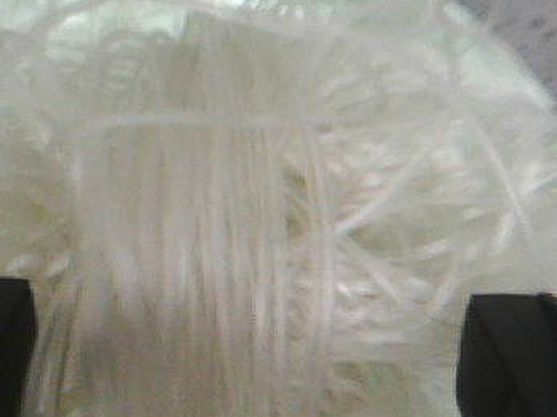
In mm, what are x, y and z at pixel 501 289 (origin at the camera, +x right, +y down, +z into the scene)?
(41, 15, 149)

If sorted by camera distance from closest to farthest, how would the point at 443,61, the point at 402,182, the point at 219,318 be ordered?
the point at 219,318, the point at 402,182, the point at 443,61

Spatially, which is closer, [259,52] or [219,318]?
[219,318]

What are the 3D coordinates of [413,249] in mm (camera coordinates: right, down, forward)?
(25, 7, 146)

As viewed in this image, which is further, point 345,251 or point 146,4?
point 146,4

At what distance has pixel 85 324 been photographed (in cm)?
12.2

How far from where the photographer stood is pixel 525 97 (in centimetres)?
18.1

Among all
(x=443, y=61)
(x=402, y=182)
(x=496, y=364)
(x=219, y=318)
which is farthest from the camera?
(x=443, y=61)

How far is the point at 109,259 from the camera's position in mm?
123

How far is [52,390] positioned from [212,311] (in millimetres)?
28

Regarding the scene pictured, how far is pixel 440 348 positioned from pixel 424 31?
0.249ft

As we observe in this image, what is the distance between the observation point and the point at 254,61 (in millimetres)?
154

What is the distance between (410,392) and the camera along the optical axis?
13.9cm

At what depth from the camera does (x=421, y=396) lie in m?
0.14

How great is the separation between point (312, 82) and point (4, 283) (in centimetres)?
7.3

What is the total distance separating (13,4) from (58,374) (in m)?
0.09

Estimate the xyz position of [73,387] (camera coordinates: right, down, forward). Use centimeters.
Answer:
(-3.2, 2.8, 12.4)

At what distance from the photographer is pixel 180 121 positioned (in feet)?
0.44

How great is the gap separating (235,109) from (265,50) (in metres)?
0.02

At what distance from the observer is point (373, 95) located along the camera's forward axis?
157 mm

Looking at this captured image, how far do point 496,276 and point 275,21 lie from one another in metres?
0.07

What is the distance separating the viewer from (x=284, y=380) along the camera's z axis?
4.99 inches

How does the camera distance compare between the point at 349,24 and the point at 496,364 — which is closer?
the point at 496,364
